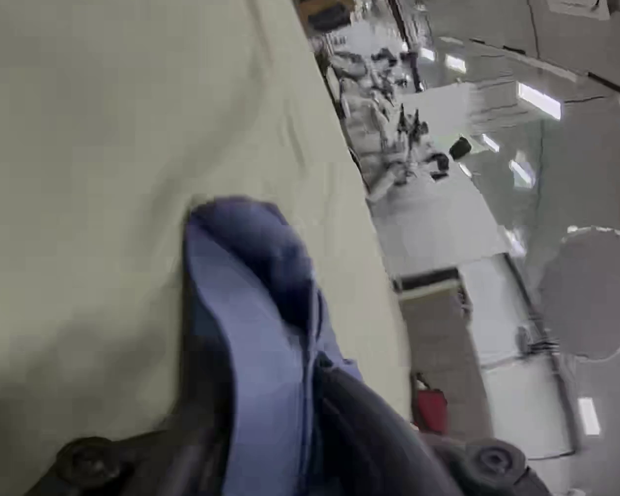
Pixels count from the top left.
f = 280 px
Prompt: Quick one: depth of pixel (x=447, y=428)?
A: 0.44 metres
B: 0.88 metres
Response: B: 0.88 metres

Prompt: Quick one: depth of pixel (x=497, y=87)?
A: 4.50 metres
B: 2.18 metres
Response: A: 4.50 metres

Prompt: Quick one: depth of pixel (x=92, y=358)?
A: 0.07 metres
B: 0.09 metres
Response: A: 0.07 metres

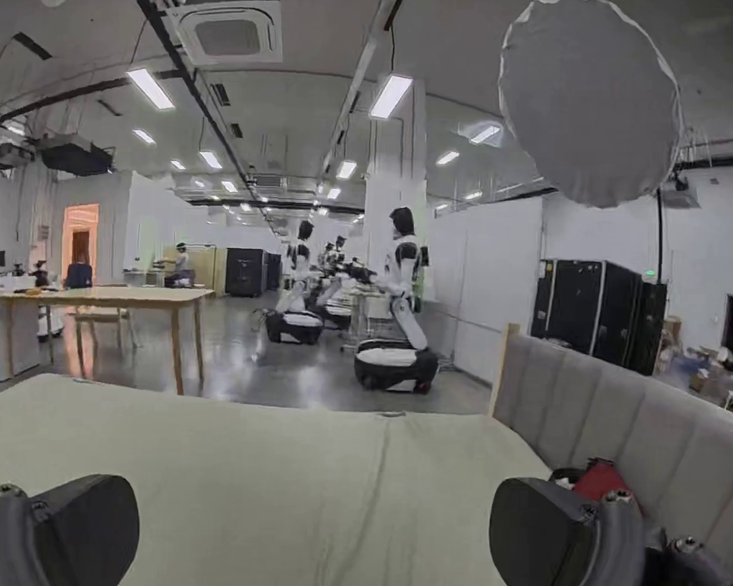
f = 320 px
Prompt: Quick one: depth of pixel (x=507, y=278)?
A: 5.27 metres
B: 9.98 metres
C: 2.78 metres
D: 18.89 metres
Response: C: 2.78 metres

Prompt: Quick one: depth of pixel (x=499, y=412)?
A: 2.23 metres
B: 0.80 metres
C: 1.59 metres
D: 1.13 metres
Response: D: 1.13 metres

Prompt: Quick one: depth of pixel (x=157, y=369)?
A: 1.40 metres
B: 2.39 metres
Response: B: 2.39 metres

